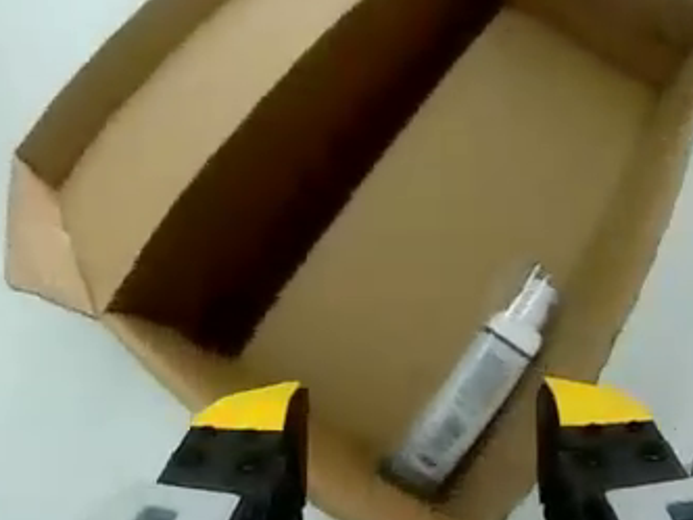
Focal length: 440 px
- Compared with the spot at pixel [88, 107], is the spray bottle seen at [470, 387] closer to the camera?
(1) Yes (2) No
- (1)
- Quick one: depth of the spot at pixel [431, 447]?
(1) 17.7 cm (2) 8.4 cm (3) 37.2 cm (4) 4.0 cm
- (1)
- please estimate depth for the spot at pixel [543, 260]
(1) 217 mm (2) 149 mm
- (1)
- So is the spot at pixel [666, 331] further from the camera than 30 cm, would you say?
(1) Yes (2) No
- (2)
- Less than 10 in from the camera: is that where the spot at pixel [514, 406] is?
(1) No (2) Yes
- (2)
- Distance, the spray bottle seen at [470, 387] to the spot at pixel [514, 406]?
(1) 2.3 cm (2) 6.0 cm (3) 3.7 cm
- (1)
